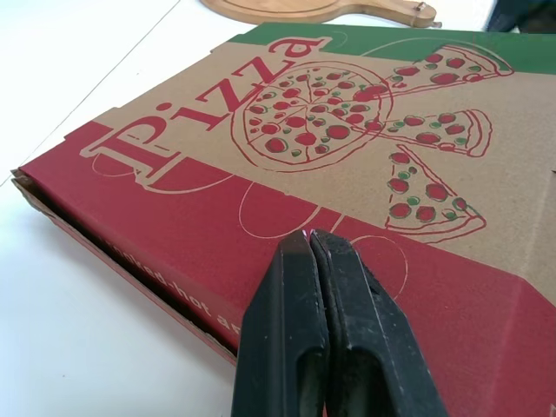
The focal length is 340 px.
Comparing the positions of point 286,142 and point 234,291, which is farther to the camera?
point 286,142

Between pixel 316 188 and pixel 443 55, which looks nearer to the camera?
pixel 316 188

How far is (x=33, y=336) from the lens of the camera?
16.5cm

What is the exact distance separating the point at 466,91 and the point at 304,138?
79mm

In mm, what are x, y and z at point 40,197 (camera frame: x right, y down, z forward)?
(-122, -6, 174)

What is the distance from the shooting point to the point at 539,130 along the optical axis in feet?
0.434

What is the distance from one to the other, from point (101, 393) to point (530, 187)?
18.9 centimetres

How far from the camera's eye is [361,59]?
0.198 m

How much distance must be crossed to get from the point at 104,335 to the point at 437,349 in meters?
0.152

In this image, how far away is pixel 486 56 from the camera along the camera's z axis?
0.177 metres

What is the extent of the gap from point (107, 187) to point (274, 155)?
0.243 feet

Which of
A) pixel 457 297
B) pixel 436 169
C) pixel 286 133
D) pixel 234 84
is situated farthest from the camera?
pixel 234 84

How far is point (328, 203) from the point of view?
0.123m

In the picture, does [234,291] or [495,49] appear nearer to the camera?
[234,291]

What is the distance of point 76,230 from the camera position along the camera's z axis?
158 millimetres

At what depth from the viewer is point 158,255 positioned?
0.387ft

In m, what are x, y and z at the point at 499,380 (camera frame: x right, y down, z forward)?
(0.049, 0.038, 0.076)

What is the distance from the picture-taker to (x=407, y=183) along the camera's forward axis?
12.3 centimetres

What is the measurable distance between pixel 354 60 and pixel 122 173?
141 mm

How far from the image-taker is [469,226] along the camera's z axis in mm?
106

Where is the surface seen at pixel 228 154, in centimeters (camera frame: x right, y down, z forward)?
(-2.3, -2.5, 15.4)

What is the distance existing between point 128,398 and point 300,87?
0.173 m

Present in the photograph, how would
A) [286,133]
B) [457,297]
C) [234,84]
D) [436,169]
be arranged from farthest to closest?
[234,84] → [286,133] → [436,169] → [457,297]
